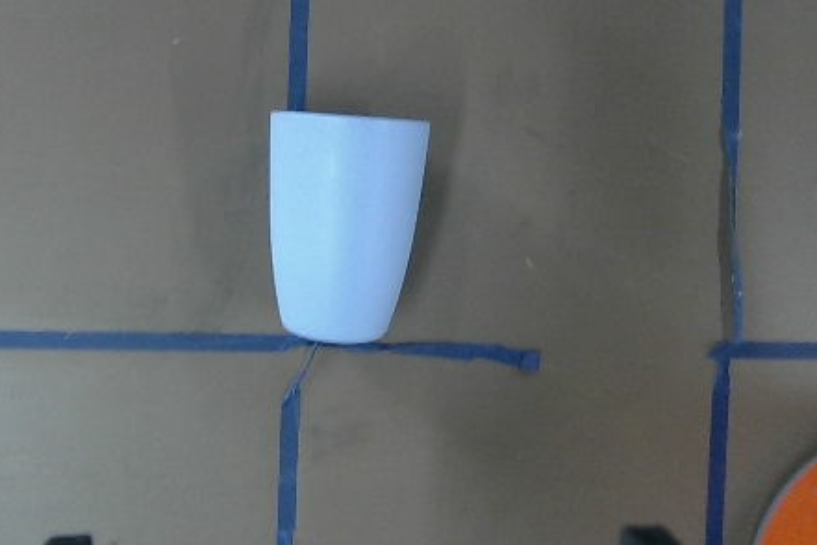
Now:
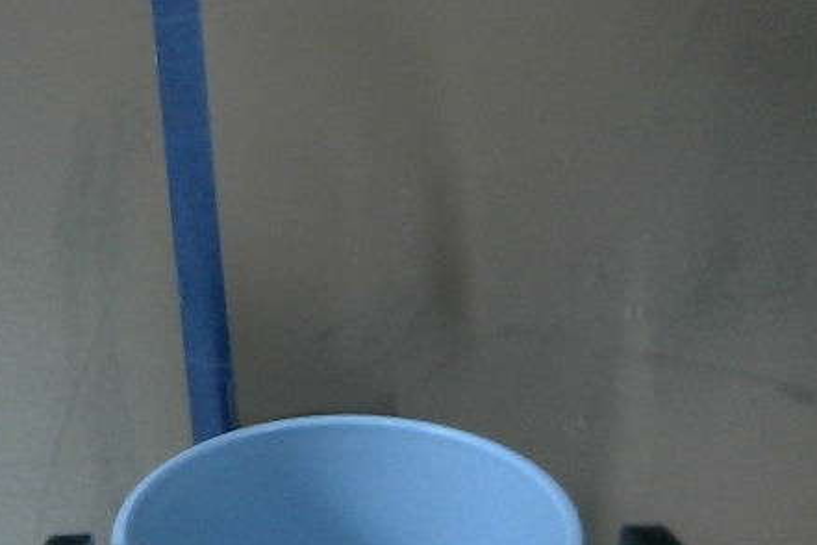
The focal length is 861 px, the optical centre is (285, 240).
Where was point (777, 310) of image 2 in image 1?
[527, 97]
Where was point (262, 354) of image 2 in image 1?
[319, 90]
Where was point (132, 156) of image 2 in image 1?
[277, 3]
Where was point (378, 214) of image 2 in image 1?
[371, 38]
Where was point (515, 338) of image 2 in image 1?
[421, 95]
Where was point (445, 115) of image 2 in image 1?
[401, 2]
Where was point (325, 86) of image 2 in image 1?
out of view
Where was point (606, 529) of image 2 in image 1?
[452, 181]
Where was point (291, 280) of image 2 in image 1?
[334, 61]
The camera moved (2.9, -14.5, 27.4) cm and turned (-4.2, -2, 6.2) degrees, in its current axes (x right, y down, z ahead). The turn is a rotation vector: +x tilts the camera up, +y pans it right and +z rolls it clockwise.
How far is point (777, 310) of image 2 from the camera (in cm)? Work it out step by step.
Same point in image 1: (527, 97)
Lens distortion: small
With the camera's turn undone = (527, 97) rotated by (4.2, 2, -6.2) degrees = (543, 2)
Parallax in y = 2 - 310 = -308 px
Pixels from centre = 2 - 240 = -238 px
Depth = (focal length * move down - pixels from centre * move ahead) / parallax = (861 * (-14.5) - (-238) * 27.4) / (-308) = (-12484.5 - (-6521.2)) / (-308) = -5963.3 / (-308) = 19.4 cm
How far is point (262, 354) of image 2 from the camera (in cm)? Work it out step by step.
Same point in image 1: (319, 90)
Lens distortion: small
With the camera's turn undone = (319, 90) rotated by (4.2, 2, -6.2) degrees = (330, 19)
Parallax in y = 19 - 354 = -335 px
Pixels from centre = 19 - 240 = -221 px
Depth = (focal length * move down - pixels from centre * move ahead) / parallax = (861 * (-14.5) - (-221) * 27.4) / (-335) = (-12484.5 - (-6055.4)) / (-335) = -6429.1 / (-335) = 19.2 cm
